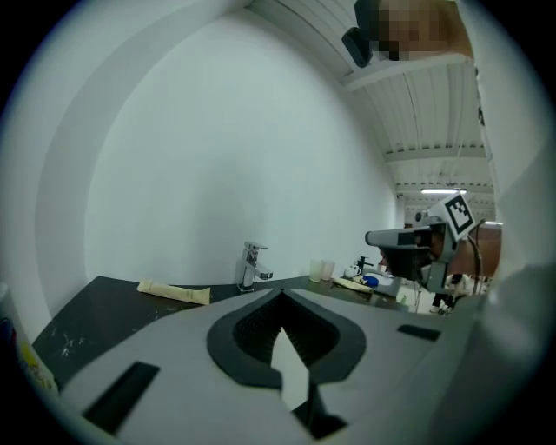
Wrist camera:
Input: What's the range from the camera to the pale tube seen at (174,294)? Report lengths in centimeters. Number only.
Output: 27.0
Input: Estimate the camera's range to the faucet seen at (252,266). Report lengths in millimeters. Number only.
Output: 395
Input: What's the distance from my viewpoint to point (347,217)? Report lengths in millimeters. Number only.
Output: 1017
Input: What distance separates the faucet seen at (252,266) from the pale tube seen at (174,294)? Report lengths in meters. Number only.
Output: 0.240
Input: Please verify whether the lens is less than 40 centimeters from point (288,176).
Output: nope
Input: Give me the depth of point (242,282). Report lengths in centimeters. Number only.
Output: 41.6
